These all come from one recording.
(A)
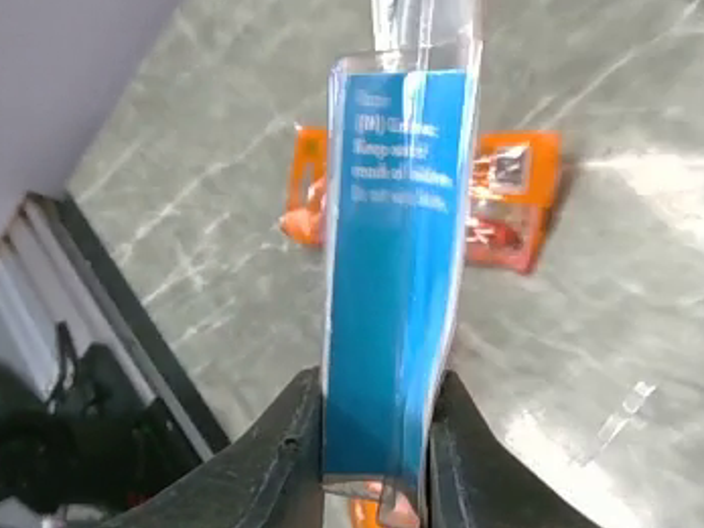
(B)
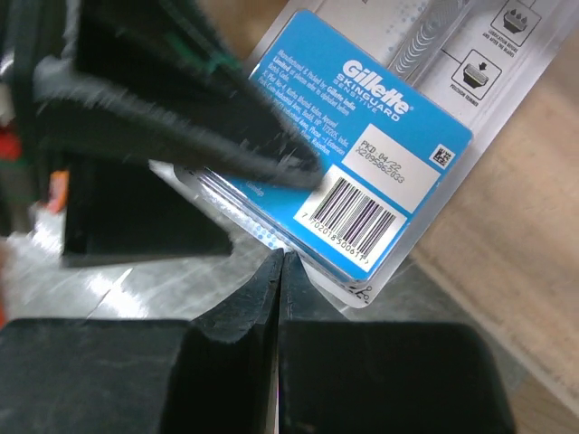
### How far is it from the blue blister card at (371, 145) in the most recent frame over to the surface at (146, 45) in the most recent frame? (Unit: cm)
About 7.9 cm

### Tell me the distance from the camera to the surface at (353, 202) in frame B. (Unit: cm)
About 12.7 cm

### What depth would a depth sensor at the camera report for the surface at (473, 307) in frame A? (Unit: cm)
About 43.7 cm

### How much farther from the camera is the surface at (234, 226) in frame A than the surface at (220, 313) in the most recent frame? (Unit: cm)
49.1 cm

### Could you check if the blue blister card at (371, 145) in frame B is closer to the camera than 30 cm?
Yes

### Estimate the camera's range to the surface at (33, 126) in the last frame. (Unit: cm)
About 8.2 cm

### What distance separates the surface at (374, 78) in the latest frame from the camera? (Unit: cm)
About 13.1 cm

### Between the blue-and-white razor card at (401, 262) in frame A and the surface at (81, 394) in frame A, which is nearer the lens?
The blue-and-white razor card at (401, 262) in frame A

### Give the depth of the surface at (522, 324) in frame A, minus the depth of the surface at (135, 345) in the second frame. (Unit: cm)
38.4 cm

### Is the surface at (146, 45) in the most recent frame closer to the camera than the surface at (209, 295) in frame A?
Yes

